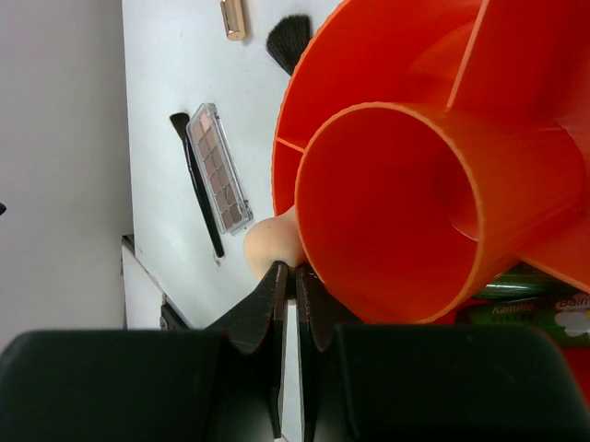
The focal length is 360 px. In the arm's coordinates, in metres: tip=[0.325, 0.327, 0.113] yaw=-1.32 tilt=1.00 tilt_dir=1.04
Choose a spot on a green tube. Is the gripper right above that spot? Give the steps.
Green tube: at (562, 317)
Where the gripper would land: (424, 227)
Gap right in the picture: about 0.084 m
Gap up in the picture: about -0.005 m
Picture right, in the arm's axes = (cos(yaw), sin(yaw)) = (cos(-1.32), sin(-1.32)) = (0.248, -0.969)
Picture up, in the arm's axes = (-sin(yaw), cos(yaw)) = (0.969, 0.248)
Move = gap right * picture right + gap up * picture up = 0.084 * (0.248, -0.969) + (-0.005) * (0.969, 0.248) = (0.016, -0.083) m
Goal = tip + move = (0.325, 0.327) + (0.016, -0.083) = (0.341, 0.244) m
Distance to move = sqrt(0.016^2 + (-0.083)^2) = 0.085 m
Lined up (within 0.02 m)? 0.085 >= 0.02, so no
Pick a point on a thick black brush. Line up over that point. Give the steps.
Thick black brush: at (288, 40)
Where the gripper would land: (424, 227)
Gap right in the picture: about -0.104 m
Gap up in the picture: about 0.122 m
Picture right, in the arm's axes = (cos(yaw), sin(yaw)) = (cos(-1.32), sin(-1.32)) = (0.248, -0.969)
Picture up, in the arm's axes = (-sin(yaw), cos(yaw)) = (0.969, 0.248)
Move = gap right * picture right + gap up * picture up = -0.104 * (0.248, -0.969) + 0.122 * (0.969, 0.248) = (0.092, 0.131) m
Goal = tip + move = (0.325, 0.327) + (0.092, 0.131) = (0.417, 0.458) m
Distance to move = sqrt(0.092^2 + 0.131^2) = 0.160 m
Lined up already (within 0.02 m)? 0.160 >= 0.02, so no
